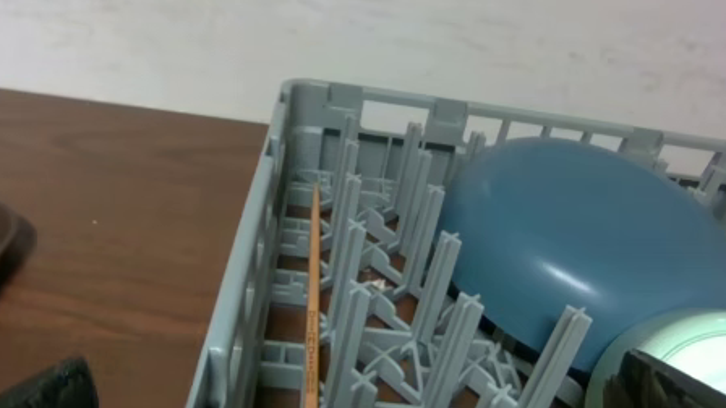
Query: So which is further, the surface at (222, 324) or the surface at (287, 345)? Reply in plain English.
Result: Of the surface at (222, 324) and the surface at (287, 345), the one farther from the camera is the surface at (287, 345).
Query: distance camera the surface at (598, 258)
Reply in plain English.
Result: Along the camera's viewing axis, the surface at (598, 258) is 288 mm out.
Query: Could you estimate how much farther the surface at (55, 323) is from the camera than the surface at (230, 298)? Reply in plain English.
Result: Relative to the camera, the surface at (55, 323) is deeper than the surface at (230, 298) by 101 mm.
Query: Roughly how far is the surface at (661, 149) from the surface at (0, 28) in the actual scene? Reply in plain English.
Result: The segment joining the surface at (661, 149) and the surface at (0, 28) has a length of 698 mm.
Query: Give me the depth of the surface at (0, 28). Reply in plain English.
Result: From where the picture was taken, the surface at (0, 28) is about 549 mm away.
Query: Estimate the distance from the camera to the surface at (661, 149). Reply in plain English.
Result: In camera coordinates, the surface at (661, 149) has a depth of 527 mm.
